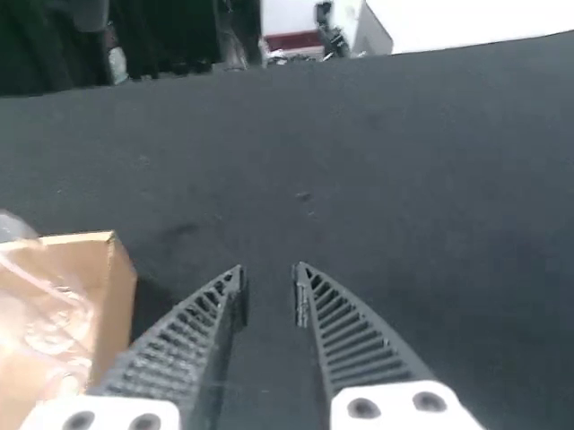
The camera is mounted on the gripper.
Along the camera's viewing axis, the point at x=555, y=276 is 246 millimetres out.
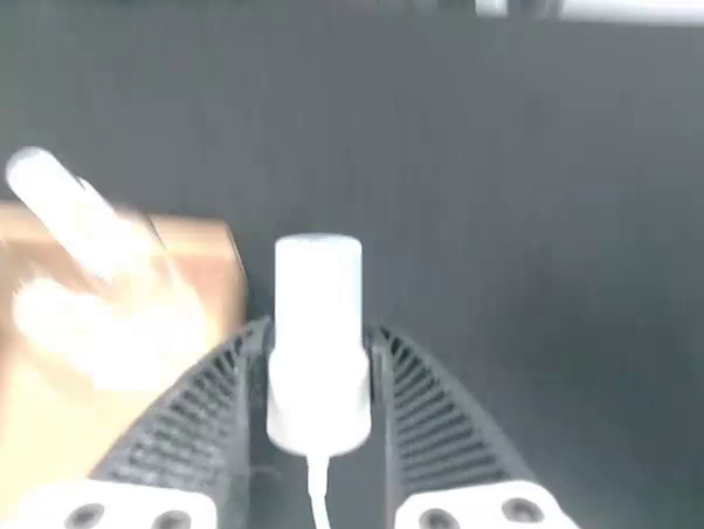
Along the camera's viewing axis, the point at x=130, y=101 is 360 millimetres out.
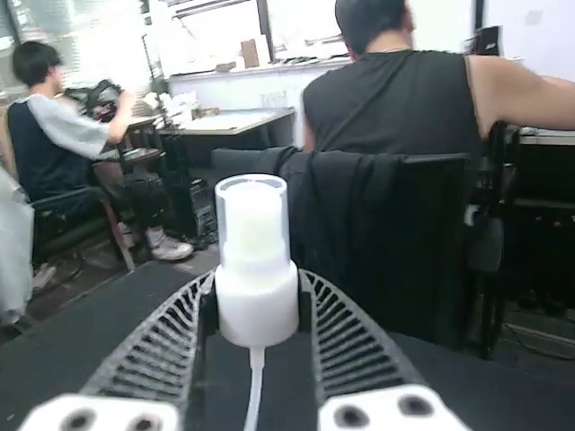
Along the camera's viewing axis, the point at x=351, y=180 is 655 millimetres out.
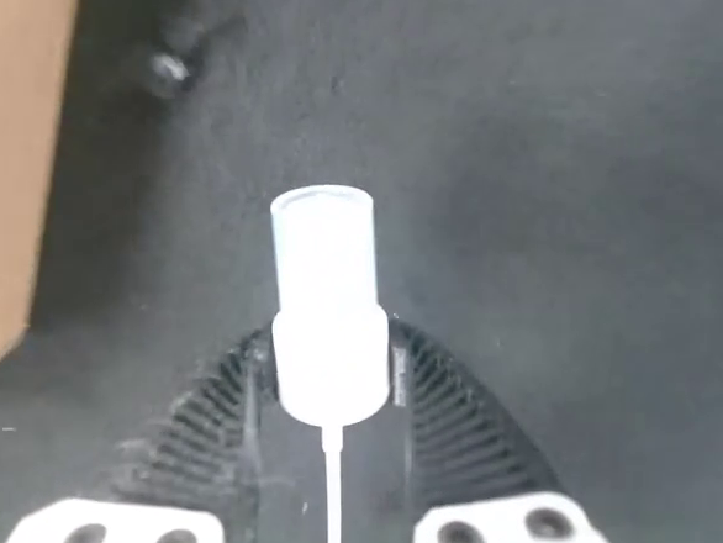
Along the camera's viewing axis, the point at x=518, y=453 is 90 millimetres out.
